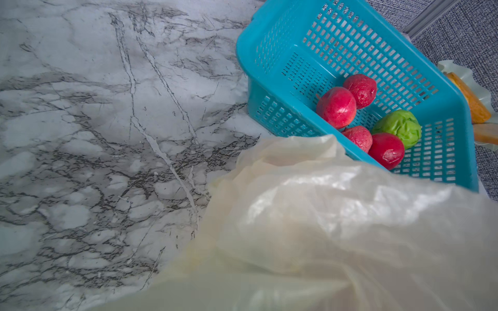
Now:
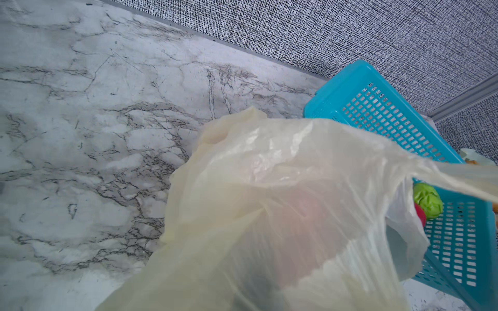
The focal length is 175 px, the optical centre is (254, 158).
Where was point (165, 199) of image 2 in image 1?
[84, 199]
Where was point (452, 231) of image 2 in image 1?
[431, 154]
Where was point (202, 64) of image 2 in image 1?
[99, 6]
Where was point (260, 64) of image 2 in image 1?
out of view
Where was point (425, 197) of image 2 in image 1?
[403, 125]
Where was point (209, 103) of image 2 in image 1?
[122, 61]
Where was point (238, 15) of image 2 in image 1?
out of view
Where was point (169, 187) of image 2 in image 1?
[85, 184]
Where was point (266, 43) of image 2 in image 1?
out of view
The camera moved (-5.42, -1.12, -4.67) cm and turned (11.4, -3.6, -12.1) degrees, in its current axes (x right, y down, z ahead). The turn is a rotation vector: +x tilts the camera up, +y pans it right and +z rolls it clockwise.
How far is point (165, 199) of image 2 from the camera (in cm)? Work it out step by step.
Match in image 1: (84, 199)
Lens distortion: small
With the camera's turn undone = (84, 199) rotated by (-11.4, 3.6, 12.1) degrees = (89, 198)
Disparity in x = 89 − 165 = -76 px
Pixels from centre = 89 − 254 = -165 px
Depth = (focal length × move right − pixels from centre × move ahead) ÷ disparity = (175 × (-5.42) − (-165) × (-4.67)) ÷ (-76) = (-948.5 − 770.55) ÷ (-76) = -1719.05 ÷ (-76) = 22.6 cm
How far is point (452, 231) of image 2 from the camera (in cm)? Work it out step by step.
Match in image 1: (431, 154)
Lens distortion: small
With the camera's turn undone = (431, 154) rotated by (-11.4, 3.6, 12.1) degrees = (455, 233)
Disparity in x = 455 − 452 = 3 px, too small to triangulate
Estimated depth ≈ 32.3 cm
